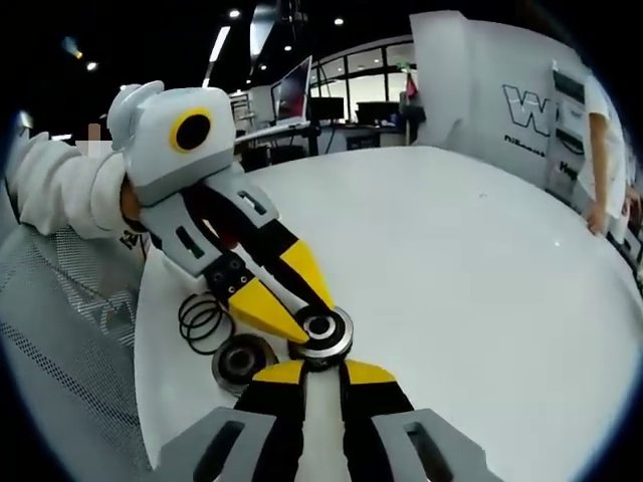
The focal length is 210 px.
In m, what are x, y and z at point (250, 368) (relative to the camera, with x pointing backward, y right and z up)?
(-0.103, -0.041, -0.063)

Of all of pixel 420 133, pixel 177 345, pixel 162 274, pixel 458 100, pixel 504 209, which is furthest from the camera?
pixel 420 133

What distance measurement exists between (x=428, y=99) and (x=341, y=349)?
101.40 inches

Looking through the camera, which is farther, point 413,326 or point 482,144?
point 482,144

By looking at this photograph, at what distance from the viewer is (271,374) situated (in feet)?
0.277

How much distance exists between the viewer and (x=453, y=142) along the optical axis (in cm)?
163.3

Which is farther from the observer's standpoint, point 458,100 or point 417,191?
point 458,100

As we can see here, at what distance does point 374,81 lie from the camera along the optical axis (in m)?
2.563

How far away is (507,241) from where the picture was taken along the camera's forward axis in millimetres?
216

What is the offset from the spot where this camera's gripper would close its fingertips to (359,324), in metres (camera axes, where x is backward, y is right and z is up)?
(-0.021, 0.021, 0.013)

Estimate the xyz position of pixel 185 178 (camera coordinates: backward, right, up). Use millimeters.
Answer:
(-101, -83, 47)

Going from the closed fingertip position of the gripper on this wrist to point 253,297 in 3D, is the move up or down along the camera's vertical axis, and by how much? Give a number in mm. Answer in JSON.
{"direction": "up", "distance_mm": 40}

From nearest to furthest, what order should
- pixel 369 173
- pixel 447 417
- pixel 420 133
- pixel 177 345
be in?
pixel 447 417, pixel 177 345, pixel 369 173, pixel 420 133

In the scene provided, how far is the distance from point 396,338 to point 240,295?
4.14 inches

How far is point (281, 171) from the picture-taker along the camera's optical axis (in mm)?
502

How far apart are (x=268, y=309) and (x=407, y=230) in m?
0.198

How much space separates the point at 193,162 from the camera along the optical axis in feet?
0.312

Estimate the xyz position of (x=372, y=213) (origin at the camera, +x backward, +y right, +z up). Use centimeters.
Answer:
(-28.3, 6.6, 6.0)

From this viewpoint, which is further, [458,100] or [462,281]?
[458,100]

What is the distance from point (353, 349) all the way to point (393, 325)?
3.5 cm

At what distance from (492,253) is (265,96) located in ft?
17.355

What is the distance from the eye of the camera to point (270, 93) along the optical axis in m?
3.732

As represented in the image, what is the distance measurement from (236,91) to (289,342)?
5399mm

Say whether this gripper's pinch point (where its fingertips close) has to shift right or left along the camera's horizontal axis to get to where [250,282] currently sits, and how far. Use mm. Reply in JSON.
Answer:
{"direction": "left", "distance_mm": 43}

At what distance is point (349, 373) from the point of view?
0.294 feet

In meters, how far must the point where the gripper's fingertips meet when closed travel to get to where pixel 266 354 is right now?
0.040

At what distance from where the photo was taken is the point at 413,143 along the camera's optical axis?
2.062 m
